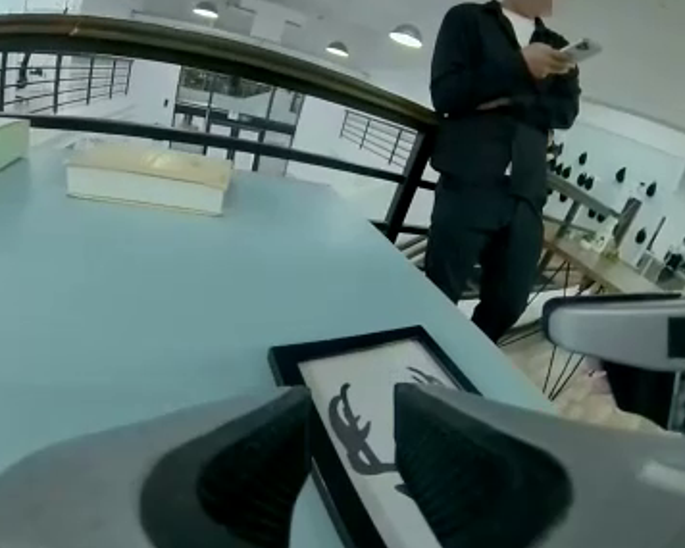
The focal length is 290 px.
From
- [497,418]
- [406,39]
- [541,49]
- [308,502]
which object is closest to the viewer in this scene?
[497,418]

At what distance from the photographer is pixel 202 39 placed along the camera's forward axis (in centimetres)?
46.6

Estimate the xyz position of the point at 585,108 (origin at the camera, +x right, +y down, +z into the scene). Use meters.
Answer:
(3.676, -2.446, 3.137)

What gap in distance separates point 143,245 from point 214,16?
6165 millimetres

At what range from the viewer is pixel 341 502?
0.429ft

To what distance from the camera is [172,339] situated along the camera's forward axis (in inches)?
7.67

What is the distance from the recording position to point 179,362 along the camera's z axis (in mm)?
182

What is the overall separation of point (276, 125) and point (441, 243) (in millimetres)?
5735

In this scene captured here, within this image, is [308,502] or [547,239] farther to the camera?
[547,239]

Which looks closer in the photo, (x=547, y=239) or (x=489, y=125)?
(x=489, y=125)

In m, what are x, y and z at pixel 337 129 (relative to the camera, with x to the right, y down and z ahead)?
(-0.111, -2.799, 5.211)

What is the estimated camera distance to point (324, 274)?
0.333 m

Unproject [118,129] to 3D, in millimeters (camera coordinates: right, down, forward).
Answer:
(-512, -315, 519)

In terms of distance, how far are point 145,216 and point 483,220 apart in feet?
2.565

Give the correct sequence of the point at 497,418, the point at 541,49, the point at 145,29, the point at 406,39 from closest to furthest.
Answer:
the point at 497,418, the point at 145,29, the point at 541,49, the point at 406,39

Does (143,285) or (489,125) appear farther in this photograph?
(489,125)

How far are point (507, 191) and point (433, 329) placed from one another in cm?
61.6

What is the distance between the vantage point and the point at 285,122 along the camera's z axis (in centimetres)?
543.2

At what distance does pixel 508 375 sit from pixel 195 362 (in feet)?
0.932

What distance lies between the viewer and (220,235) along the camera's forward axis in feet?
1.090

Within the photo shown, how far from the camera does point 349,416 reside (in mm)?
178

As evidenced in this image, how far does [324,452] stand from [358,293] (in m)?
0.187

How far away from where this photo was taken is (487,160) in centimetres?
69.4
